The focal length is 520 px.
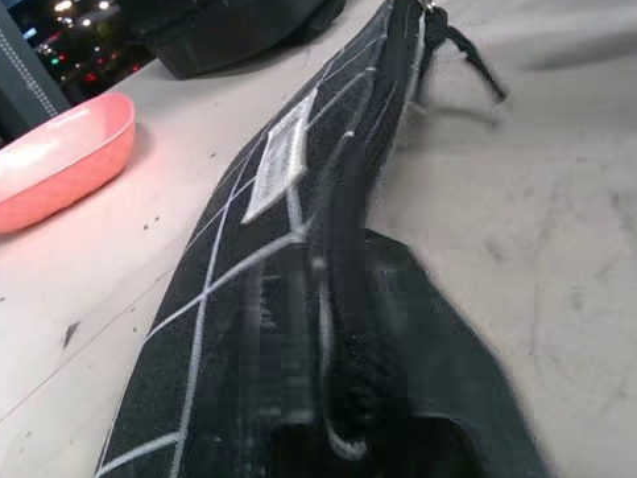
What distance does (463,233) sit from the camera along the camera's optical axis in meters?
0.170

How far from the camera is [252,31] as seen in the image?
1.346ft

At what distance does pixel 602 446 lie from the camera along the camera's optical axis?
0.346 feet

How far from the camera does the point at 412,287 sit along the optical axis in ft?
0.241

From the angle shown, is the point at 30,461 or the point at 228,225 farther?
the point at 30,461

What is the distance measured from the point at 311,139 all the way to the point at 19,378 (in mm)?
170

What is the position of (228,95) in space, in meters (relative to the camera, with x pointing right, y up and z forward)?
(-0.073, 0.116, 0.420)

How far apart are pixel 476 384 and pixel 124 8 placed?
19.92 inches

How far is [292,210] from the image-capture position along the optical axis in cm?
9.6

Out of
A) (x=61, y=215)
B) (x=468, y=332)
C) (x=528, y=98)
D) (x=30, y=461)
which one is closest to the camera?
(x=468, y=332)

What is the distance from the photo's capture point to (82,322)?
224 mm

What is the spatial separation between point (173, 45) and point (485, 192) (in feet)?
1.243

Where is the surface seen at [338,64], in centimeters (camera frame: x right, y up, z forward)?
(0.6, 5.6, 16.9)

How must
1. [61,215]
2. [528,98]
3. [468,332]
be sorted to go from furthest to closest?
[61,215]
[528,98]
[468,332]

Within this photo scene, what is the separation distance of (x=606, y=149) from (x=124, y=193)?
27.4cm

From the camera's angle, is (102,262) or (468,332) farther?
(102,262)

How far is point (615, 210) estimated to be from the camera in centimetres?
15.3

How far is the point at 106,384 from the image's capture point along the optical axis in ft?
0.605

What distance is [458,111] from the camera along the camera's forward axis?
23.4 centimetres

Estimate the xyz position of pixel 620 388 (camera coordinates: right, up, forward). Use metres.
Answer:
(0.062, -0.031, 0.113)

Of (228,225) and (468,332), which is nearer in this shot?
(468,332)

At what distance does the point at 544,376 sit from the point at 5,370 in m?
0.211
